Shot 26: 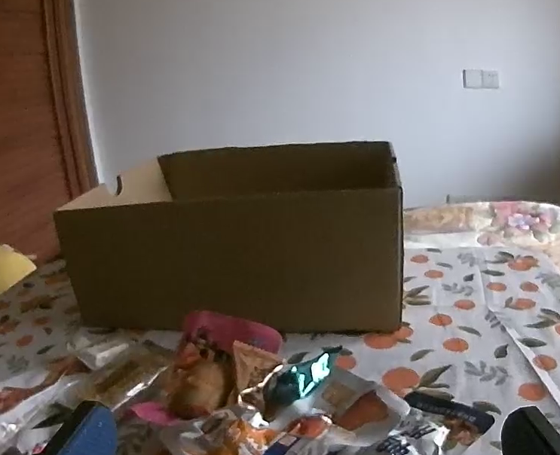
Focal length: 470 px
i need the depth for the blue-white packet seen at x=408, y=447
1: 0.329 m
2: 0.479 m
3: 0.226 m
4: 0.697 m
3
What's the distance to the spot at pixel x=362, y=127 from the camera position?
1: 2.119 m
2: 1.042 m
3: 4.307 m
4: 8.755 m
1
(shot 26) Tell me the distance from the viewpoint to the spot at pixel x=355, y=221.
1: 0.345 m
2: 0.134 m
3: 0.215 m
1
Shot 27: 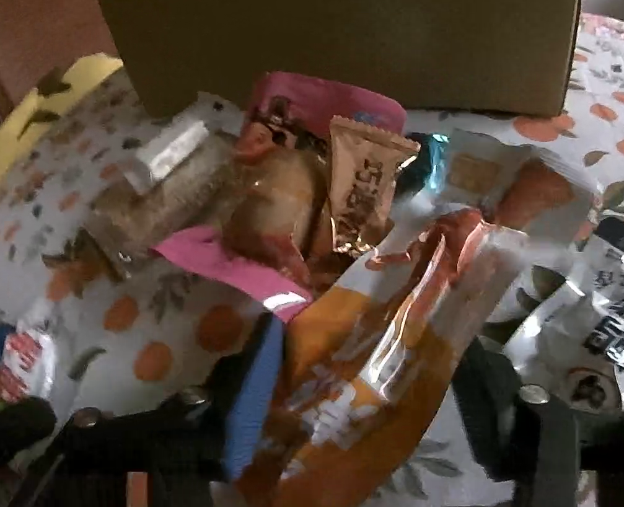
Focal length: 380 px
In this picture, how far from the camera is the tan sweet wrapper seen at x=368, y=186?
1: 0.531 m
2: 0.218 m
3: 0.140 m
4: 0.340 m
3
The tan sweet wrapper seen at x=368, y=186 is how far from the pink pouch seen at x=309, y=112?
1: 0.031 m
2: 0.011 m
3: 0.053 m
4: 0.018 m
3
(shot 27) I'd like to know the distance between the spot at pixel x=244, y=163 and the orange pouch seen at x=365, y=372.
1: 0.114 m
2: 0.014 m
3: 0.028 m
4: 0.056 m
1
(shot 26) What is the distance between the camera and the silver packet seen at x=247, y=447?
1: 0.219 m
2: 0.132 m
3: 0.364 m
1
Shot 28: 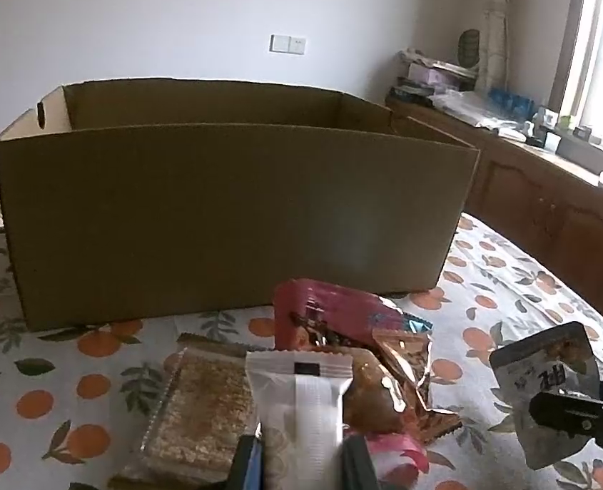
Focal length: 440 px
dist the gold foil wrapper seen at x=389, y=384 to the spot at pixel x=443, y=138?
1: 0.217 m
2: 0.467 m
1
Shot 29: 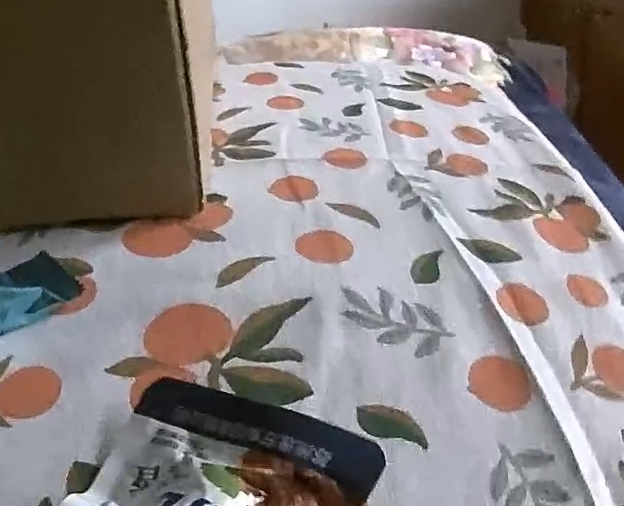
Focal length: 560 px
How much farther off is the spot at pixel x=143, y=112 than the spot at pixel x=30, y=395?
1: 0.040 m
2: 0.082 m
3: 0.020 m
1
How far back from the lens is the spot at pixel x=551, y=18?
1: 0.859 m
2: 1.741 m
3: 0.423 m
2
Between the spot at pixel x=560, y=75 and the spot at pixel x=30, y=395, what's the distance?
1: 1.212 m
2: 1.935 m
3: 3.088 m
2
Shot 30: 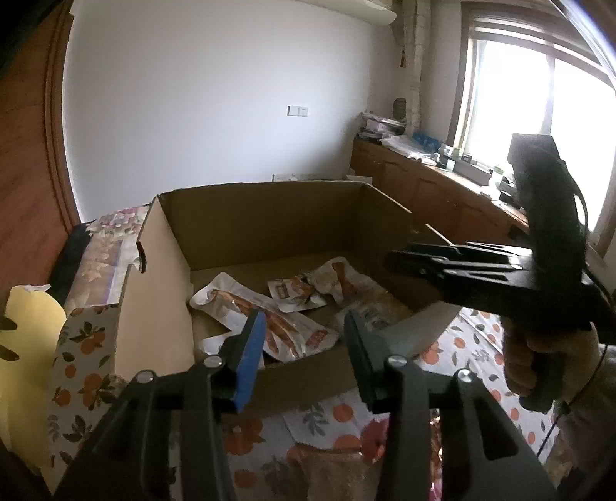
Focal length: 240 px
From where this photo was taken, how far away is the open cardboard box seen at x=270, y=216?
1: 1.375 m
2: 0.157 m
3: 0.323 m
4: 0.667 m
3
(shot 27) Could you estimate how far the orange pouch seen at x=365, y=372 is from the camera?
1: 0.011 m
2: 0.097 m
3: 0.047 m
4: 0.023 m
2
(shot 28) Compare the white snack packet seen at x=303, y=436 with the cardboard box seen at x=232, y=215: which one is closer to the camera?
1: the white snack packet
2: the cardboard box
1
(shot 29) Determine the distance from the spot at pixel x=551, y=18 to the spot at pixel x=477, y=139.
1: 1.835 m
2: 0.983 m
1
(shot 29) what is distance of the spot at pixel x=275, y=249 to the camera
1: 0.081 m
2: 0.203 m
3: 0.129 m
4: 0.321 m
2
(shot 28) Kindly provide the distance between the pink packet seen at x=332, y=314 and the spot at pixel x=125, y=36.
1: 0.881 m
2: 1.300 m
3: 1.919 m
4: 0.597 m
3
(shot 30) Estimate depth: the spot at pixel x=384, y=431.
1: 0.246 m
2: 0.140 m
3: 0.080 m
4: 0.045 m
2
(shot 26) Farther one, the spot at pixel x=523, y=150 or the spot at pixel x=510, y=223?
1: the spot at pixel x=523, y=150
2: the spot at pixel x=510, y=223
1
